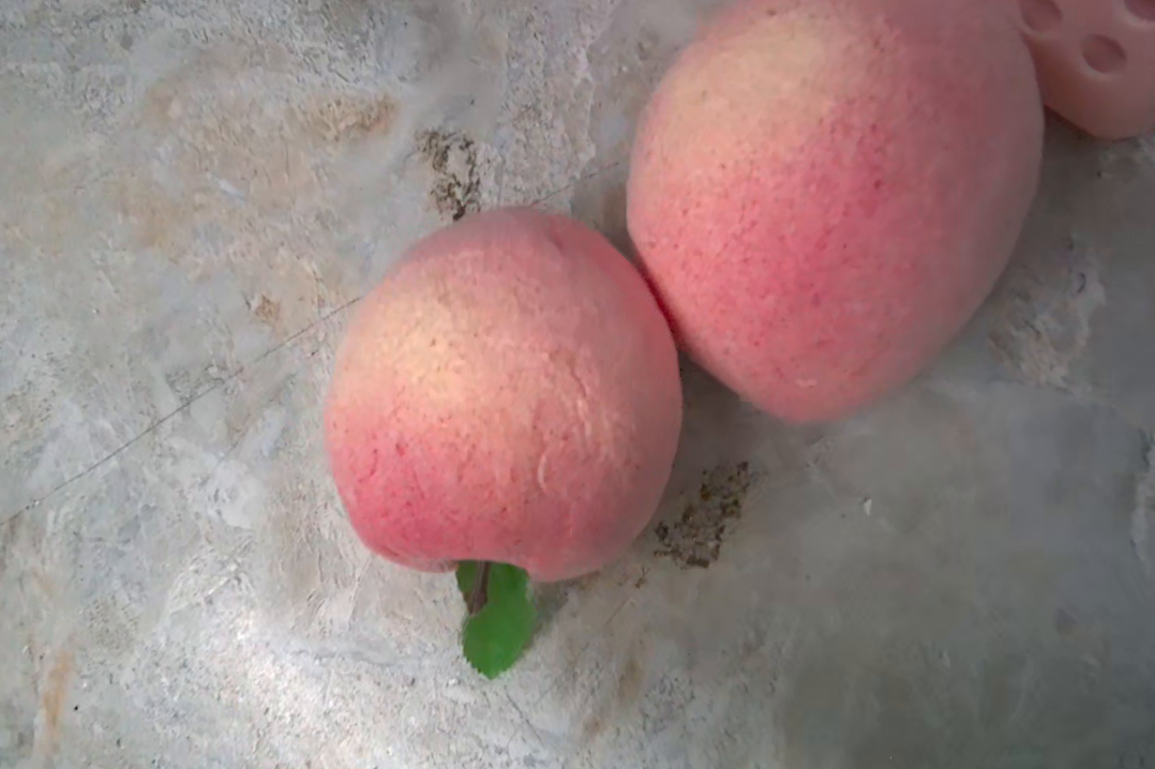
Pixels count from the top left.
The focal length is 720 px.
what is distance of the peach @ (507,378) to the camera
(Unit: centimetres) 12.3
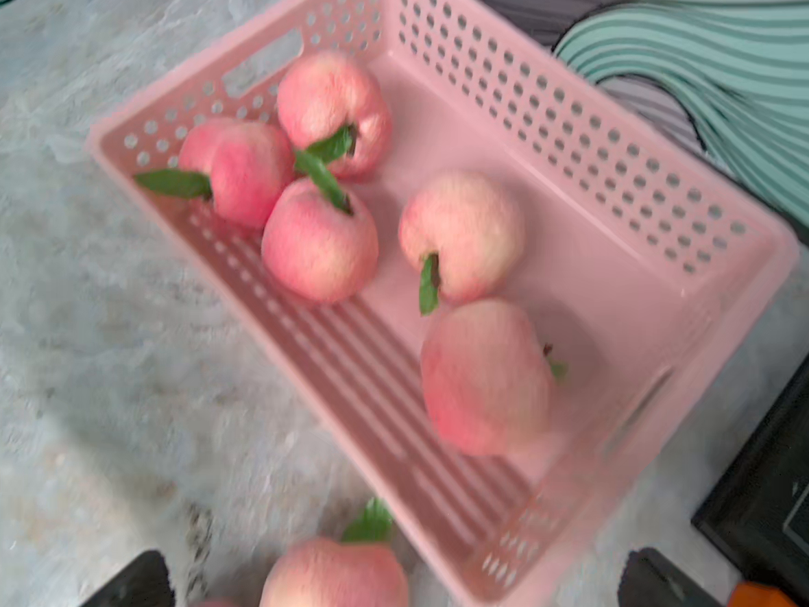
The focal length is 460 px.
what is distance of the wooden block @ (761,605) to the camera
(Unit: centimetres) 24.3
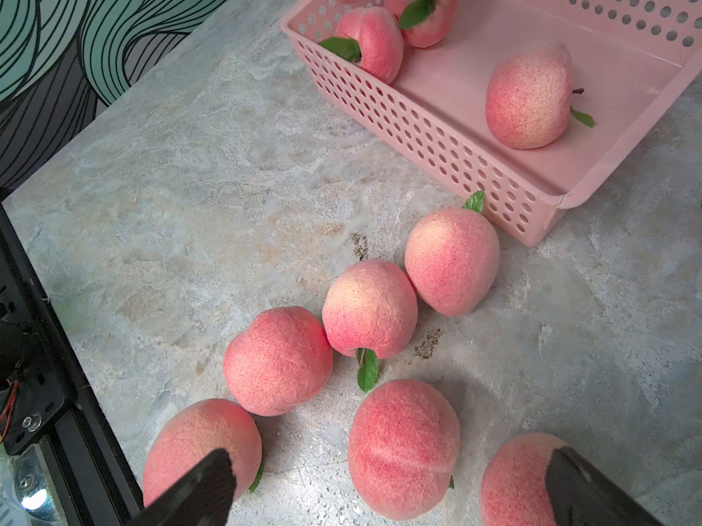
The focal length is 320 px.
what is distance of the pink basket to the camera
(Unit: centimetres) 32.2
